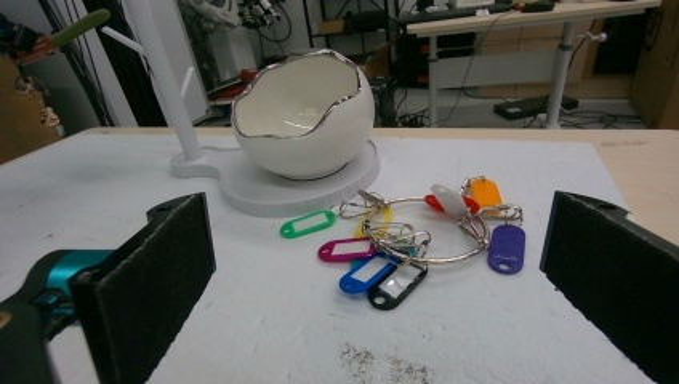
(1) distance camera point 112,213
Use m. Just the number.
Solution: 0.357
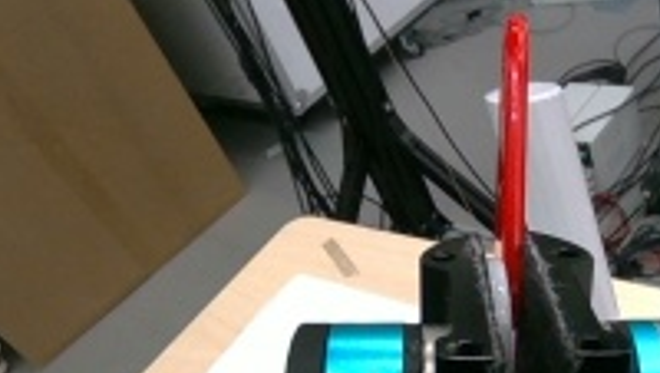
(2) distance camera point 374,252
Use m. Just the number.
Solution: 0.616
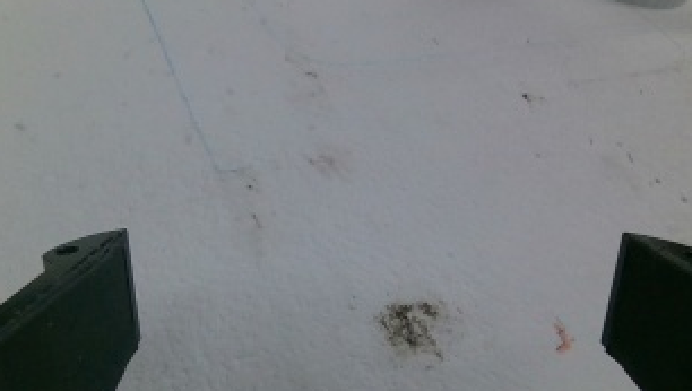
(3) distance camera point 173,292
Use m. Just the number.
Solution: 0.148
